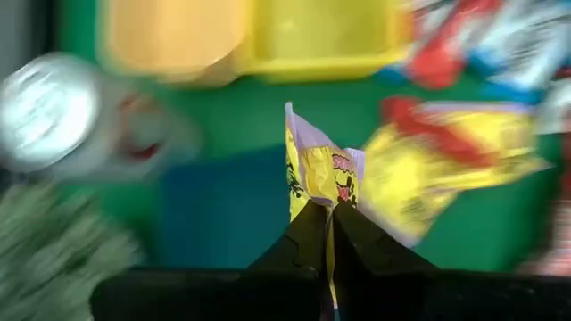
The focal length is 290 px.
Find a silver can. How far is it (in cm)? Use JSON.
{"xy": [86, 128], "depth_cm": 14.1}
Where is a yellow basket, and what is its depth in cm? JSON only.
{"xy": [316, 39], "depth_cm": 25.6}
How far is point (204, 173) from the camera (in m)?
0.25
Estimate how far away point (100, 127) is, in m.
0.15
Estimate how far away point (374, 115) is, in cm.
24.4
